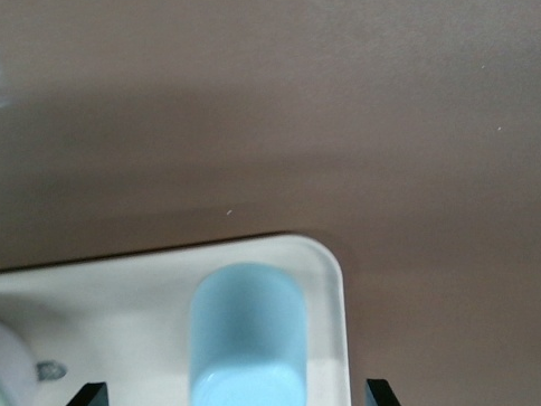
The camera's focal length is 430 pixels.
[request] What's the camera's distance to the blue cup at column 247, row 361 in cm? Number only.
[reply] 18.4
[request] Let me know the depth of the surface at column 91, row 1. Report lengths in cm. Number only.
[reply] 22.8
[request] depth from camera for the surface at column 303, row 336
Report lengths in cm. Number only.
[reply] 27.8
[request] I want to know how far the surface at column 40, row 85 is from the camera. Report lengths in cm. Number only.
[reply] 23.8
[request] From where this photo was taken, how far away is the surface at column 339, row 329 in cm? Number only.
[reply] 29.1
